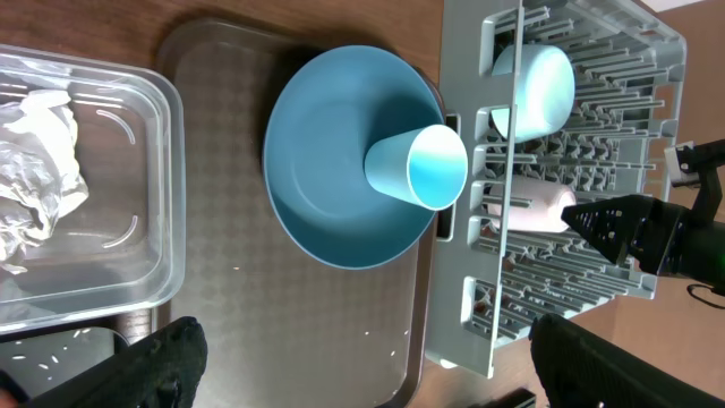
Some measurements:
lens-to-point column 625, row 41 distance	56.8 centimeters.
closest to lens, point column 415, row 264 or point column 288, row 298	Point column 288, row 298.
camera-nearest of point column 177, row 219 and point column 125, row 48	Point column 177, row 219.
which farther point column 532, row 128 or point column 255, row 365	Point column 532, row 128.
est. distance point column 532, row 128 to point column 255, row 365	38.7 centimeters.
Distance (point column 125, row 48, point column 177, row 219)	14.9 centimeters.
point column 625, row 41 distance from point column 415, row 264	49.1 centimeters.
